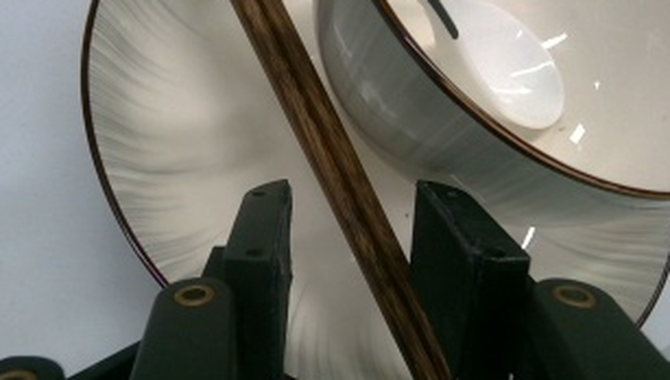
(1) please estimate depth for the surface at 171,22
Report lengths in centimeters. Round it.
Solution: About 14 cm.
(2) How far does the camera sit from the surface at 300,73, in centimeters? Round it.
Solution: About 10 cm.
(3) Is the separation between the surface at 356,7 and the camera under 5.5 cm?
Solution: No.
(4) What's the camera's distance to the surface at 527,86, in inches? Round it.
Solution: About 7 in.
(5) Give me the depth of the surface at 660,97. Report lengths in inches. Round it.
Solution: About 6 in.
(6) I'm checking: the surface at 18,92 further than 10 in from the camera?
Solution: No.
